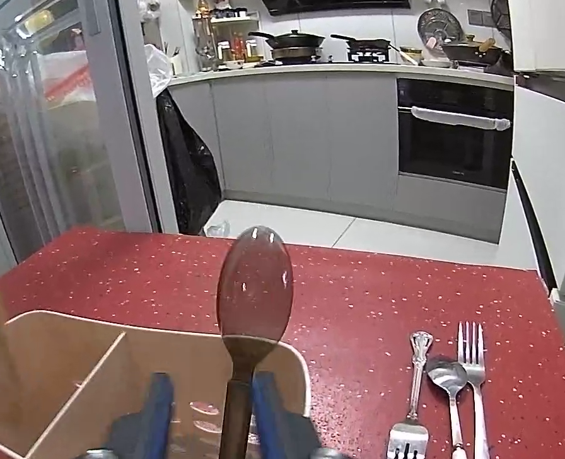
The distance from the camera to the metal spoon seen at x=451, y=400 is 0.253 m.
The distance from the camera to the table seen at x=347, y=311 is 0.376 m.
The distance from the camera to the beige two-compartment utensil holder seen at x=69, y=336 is 0.163 m.
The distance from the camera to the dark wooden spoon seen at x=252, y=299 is 0.132 m.
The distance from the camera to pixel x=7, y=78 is 0.657 m.
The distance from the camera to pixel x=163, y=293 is 0.425 m.
